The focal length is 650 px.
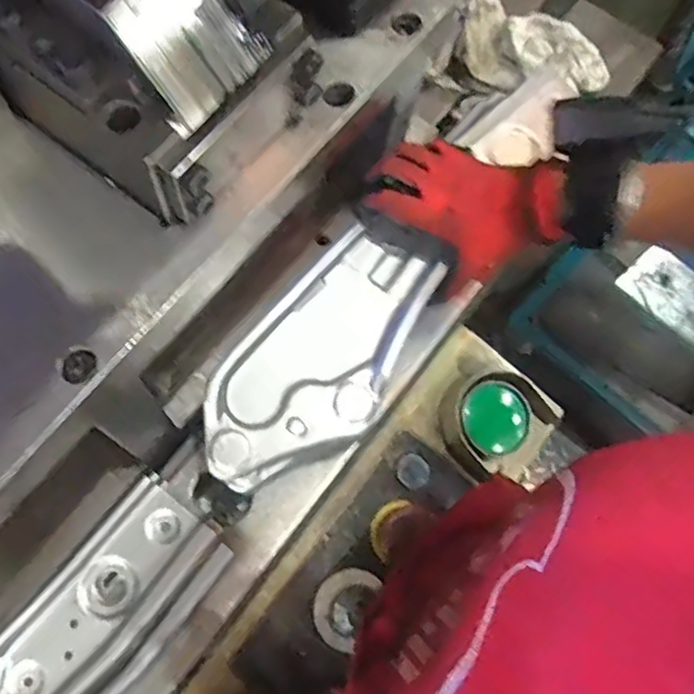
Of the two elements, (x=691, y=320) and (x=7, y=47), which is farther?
(x=691, y=320)

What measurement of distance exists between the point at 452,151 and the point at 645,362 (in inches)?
46.19

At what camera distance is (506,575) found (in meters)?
0.257

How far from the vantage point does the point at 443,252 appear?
50.0 cm

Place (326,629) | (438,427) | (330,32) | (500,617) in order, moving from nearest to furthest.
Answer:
(500,617) < (330,32) < (326,629) < (438,427)

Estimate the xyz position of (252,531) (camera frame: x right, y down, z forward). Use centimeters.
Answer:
(-8.1, 15.7, 54.3)

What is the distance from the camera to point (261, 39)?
1.191ft

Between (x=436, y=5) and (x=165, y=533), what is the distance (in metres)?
0.436

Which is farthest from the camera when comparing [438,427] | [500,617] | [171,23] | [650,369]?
[650,369]

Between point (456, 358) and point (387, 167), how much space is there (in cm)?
21.3

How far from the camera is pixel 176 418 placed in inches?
20.86

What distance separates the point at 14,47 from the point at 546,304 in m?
1.365

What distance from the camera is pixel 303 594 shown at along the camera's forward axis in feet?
1.843

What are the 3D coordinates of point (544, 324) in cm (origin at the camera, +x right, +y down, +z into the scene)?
(46.8, -5.4, 156.8)

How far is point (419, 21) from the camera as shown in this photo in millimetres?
452

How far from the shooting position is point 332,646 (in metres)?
0.550

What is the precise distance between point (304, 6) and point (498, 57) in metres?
0.321

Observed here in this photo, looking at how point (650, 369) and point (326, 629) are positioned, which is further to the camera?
point (650, 369)

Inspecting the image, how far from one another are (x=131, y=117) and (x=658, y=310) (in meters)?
1.491

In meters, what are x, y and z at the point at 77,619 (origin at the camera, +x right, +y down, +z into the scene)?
(-0.202, 0.204, 0.471)

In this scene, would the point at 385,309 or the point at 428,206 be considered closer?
the point at 428,206

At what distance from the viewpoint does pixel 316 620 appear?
55.6 cm

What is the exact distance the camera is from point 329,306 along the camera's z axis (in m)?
0.622
